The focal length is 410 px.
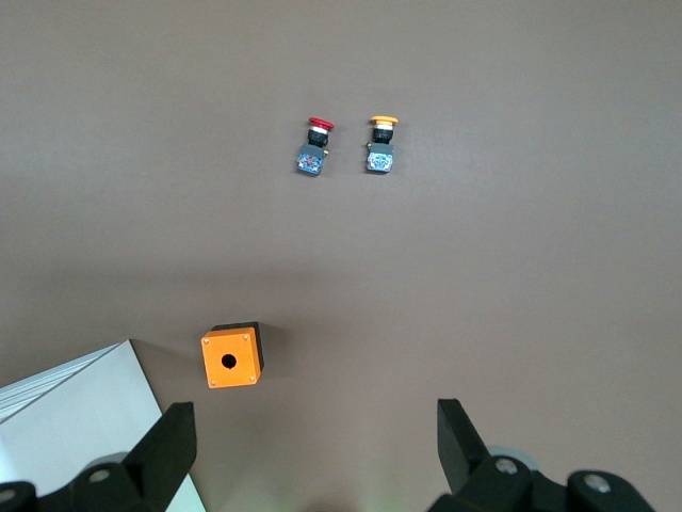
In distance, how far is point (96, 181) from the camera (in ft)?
2.06

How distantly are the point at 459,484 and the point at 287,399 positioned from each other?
1.931 ft

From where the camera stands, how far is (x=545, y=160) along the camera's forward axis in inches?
24.45

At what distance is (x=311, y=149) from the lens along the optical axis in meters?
0.59

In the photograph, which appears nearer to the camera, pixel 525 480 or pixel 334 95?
pixel 525 480

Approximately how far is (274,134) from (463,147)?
0.28m

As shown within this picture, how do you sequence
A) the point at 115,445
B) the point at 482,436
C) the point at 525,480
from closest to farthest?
the point at 525,480 < the point at 115,445 < the point at 482,436

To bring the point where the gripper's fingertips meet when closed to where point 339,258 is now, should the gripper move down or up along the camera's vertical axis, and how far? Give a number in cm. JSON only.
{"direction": "up", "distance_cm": 5.8}

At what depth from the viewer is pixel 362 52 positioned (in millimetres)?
600

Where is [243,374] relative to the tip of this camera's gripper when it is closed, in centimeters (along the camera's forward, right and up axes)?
(44.1, -13.6, -11.2)

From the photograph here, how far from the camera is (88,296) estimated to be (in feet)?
2.14

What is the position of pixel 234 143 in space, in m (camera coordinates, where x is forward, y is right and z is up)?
(0.619, -0.163, 0.172)

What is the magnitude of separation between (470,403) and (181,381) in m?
0.47

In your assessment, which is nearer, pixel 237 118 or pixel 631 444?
pixel 237 118

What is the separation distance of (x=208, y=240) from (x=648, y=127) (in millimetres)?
689

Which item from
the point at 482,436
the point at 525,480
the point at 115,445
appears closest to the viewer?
the point at 525,480

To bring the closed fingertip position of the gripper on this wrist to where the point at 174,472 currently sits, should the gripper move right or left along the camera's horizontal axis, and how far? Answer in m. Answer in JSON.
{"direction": "left", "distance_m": 0.044}

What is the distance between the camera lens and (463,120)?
61.3cm

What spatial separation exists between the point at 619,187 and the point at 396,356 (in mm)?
432

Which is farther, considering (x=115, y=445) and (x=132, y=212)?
(x=132, y=212)

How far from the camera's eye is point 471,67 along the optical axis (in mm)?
602

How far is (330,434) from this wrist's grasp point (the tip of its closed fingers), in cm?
57.1

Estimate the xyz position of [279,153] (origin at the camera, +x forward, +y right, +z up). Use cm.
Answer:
(62.0, -9.6, 15.7)

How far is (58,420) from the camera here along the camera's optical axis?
463mm

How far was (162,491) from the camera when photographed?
0.409ft

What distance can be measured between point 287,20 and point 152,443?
2.032ft

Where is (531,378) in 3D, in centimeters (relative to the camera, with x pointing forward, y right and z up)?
(66.9, 30.7, -19.6)
